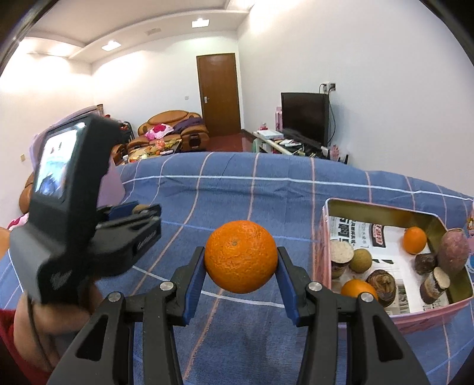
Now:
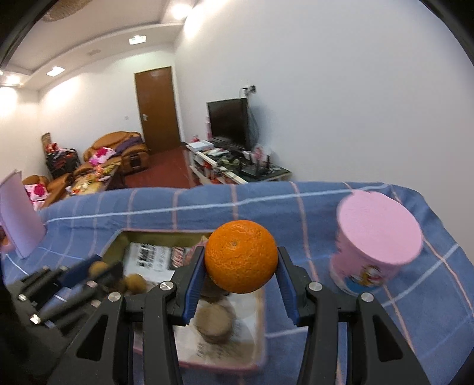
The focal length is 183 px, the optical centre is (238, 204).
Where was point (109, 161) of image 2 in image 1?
[167, 137]
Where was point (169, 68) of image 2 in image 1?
[233, 55]
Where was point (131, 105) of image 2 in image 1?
[191, 86]
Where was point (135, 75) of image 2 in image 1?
[197, 57]
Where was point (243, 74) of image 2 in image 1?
[319, 70]
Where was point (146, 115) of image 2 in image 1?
[207, 97]
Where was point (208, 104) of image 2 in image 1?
[282, 94]
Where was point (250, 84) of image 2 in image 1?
[330, 81]
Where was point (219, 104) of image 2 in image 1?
[296, 95]
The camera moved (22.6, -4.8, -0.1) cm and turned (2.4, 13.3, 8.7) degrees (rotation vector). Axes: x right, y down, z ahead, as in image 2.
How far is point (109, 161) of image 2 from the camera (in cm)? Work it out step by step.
Same point in image 1: (167, 137)
Lens distortion: too large to triangulate
Depth by eye ≈ 247.3 cm
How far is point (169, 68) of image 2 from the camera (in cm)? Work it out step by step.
Same point in image 1: (233, 55)
Lens distortion: too large to triangulate
Depth by eye ≈ 316.0 cm
